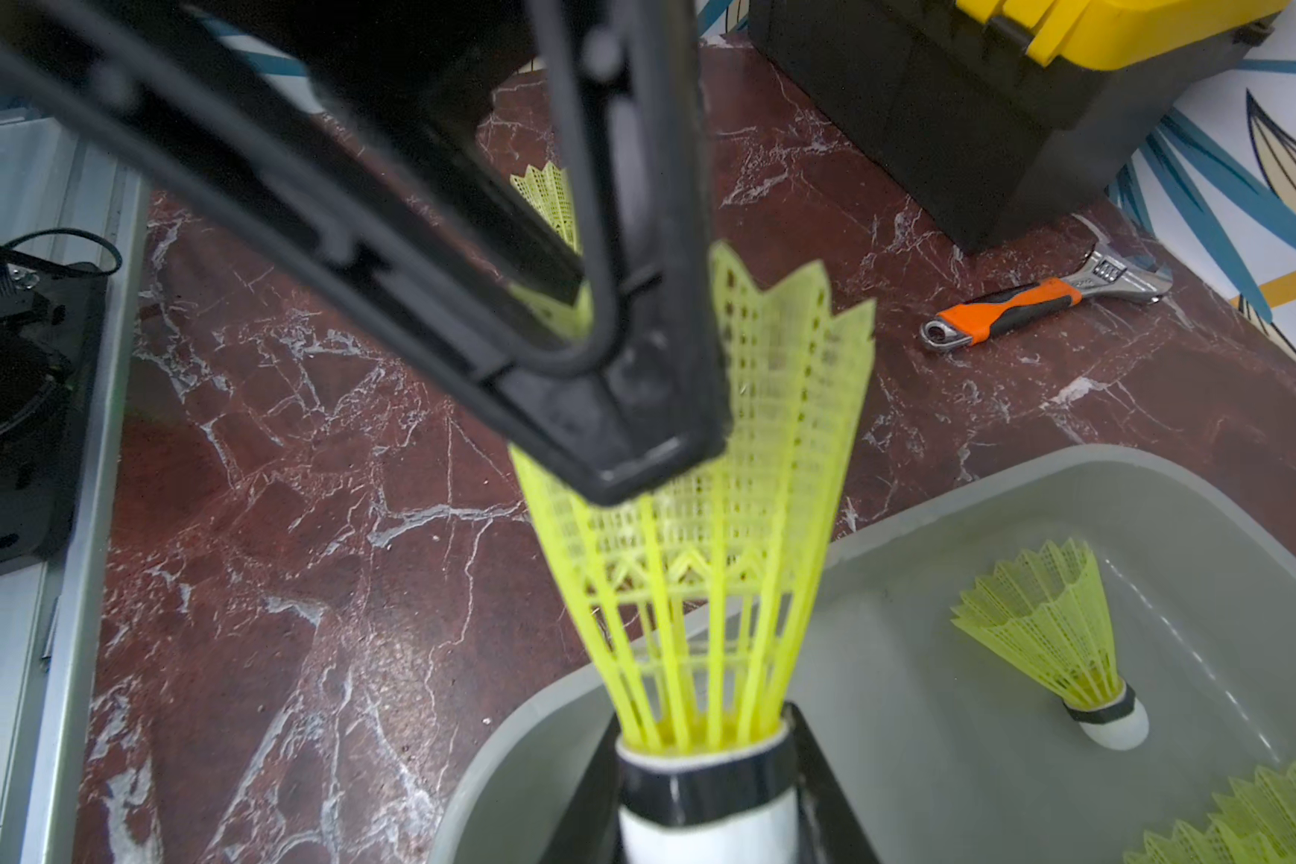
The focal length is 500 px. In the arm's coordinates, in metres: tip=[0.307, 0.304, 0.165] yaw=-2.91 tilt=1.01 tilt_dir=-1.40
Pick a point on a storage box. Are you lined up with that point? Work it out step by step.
Storage box: at (1123, 464)
Going straight down, the gripper lands at: (676, 749)
Gap right in the image ≈ 0.198 m
Gap up in the image ≈ 0.104 m
Image right, in the arm's axes = (cos(yaw), sin(yaw)) = (cos(-2.91), sin(-2.91)) = (-0.973, -0.230)
Image up, in the arm's axes = (-sin(yaw), cos(yaw)) = (0.230, -0.973)
Move = gap right × image right + gap up × image up = 0.198 × (-0.973, -0.230) + 0.104 × (0.230, -0.973) = (-0.169, -0.147) m
Goal = tip + move = (0.307, 0.304) + (-0.169, -0.147) = (0.138, 0.157) m
Distance to move = √((-0.169)² + (-0.147)²) = 0.224 m
Lined up (within 0.02 m)? 0.224 ≥ 0.02, so no
